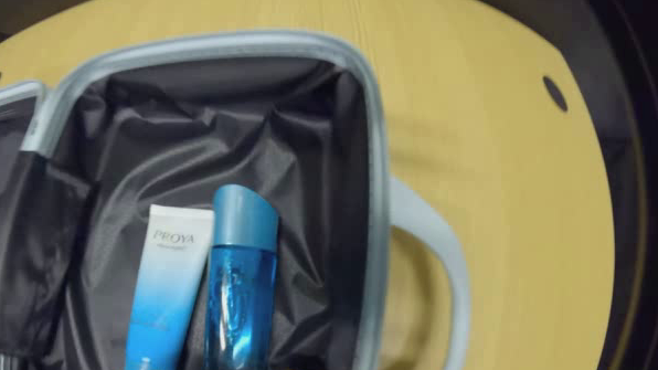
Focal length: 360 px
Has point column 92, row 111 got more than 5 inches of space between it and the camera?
Yes.
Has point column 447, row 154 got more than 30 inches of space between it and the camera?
No.
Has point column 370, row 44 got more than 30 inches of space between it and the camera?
No.
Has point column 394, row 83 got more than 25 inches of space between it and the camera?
No.
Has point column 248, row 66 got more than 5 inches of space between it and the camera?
Yes.
